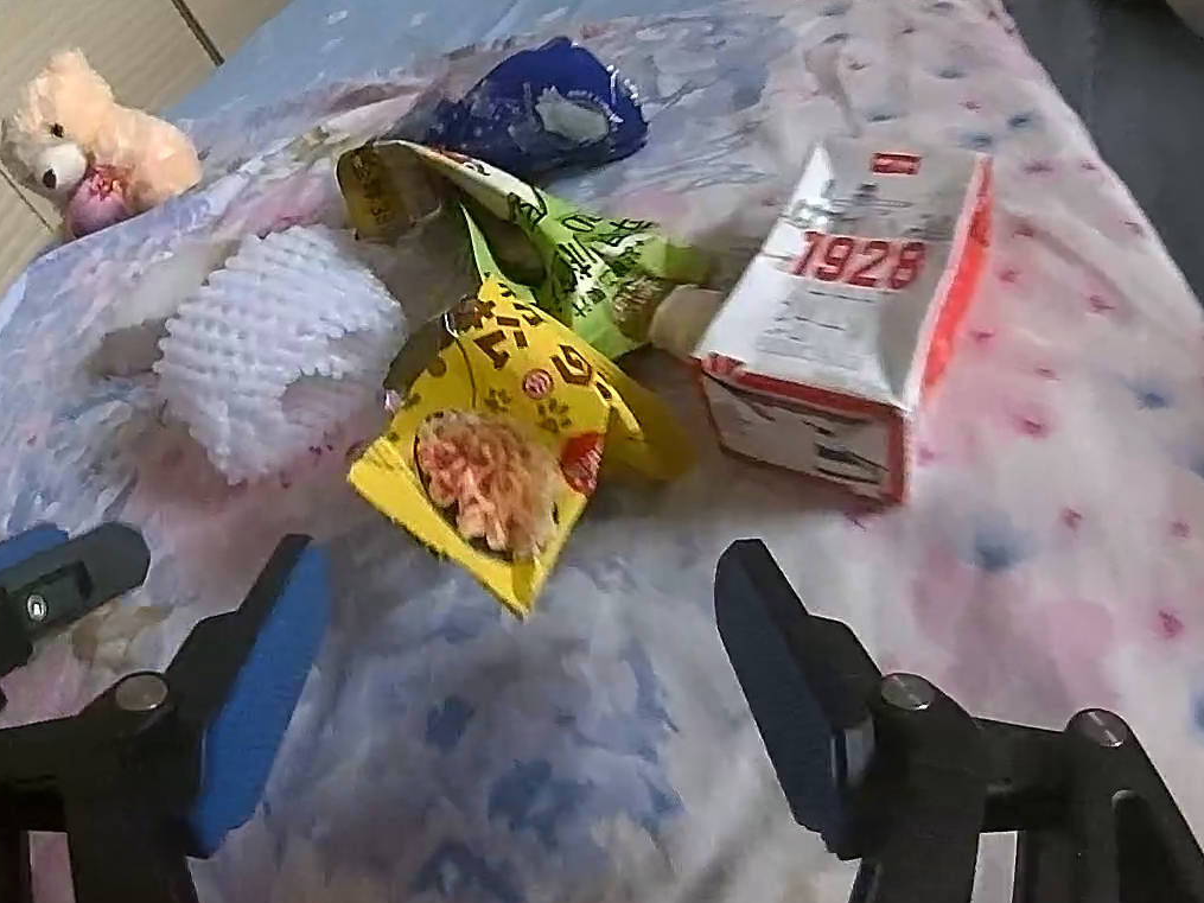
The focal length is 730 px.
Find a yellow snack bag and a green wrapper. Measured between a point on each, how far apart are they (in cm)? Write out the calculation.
Yellow snack bag: at (513, 444), depth ≈ 14.3 cm
Green wrapper: at (572, 256), depth ≈ 19.1 cm
Gap across the image ≈ 4.6 cm
Depth gap = 19.1 - 14.3 = 4.8 cm
Distance = √(gap across the image² + depth gap²) = √(4.6² + 4.8²) = 6.6 cm
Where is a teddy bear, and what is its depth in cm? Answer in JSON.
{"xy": [93, 138], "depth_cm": 52.7}
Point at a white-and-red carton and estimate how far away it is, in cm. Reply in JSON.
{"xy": [846, 316], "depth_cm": 13.7}
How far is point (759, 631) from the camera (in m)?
0.09
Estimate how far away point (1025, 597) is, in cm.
10.8
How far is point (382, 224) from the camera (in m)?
0.22
